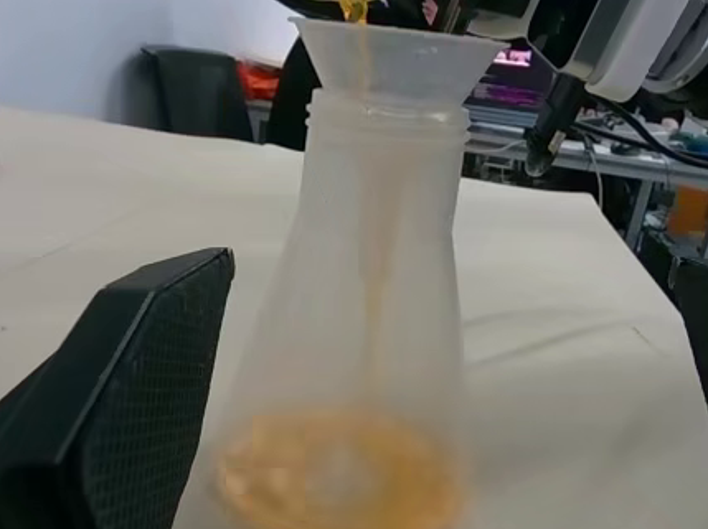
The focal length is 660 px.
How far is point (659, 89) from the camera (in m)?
0.31
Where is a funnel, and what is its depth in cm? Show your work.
Location: (357, 58)
Edge pixels: (308, 55), (482, 74)
Span in the image = √((482 − 308)² + (74 − 55)²) = 175 px
Actual span ≈ 4.2 cm
Depth = focal length × actual span / span in the image = 660 × 4.2 / 175 = 15.8 cm
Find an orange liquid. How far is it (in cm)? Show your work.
Location: (395, 493)
Edge pixels: (219, 478), (463, 496)
Span in the image = √((463 − 219)² + (496 − 478)²) = 245 px
Actual span ≈ 8.6 cm
Depth = focal length × actual span / span in the image = 660 × 8.6 / 245 = 23.2 cm
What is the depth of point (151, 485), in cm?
6.9
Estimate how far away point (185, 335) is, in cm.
7.9
